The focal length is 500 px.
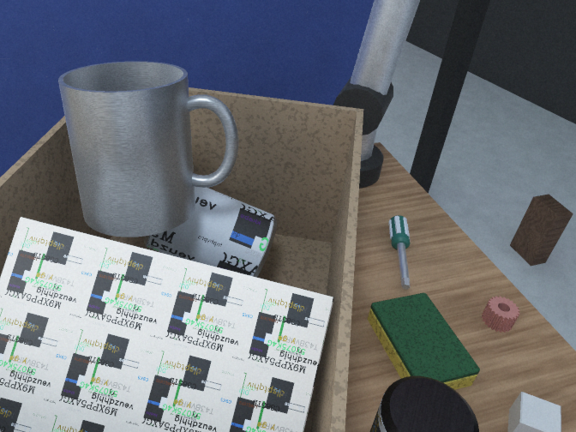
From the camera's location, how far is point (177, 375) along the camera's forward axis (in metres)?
0.300

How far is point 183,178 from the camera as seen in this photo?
1.235 ft

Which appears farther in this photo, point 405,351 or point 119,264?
point 405,351

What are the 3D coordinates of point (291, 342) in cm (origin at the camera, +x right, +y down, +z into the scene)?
(0.2, 7.7, 30.7)

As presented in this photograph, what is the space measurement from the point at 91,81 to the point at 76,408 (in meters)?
0.239

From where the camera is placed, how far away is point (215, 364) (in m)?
0.302

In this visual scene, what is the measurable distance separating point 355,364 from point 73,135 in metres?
0.308

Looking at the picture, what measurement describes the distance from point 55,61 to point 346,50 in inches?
16.29

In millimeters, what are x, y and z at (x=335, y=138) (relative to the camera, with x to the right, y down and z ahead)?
(46, -76, 499)

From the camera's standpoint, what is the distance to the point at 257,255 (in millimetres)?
454

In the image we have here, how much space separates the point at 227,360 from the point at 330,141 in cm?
26.8

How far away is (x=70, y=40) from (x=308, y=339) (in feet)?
1.692

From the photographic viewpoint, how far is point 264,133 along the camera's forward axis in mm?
506

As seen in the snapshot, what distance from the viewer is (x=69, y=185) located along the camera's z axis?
1.466ft

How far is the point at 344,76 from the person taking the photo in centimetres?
79.3

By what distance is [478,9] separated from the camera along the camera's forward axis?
1.706 m

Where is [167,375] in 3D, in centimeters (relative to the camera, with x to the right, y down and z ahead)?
(-7.3, 9.7, 29.9)

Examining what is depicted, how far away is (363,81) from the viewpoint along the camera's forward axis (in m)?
0.597

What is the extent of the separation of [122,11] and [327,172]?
1.117ft
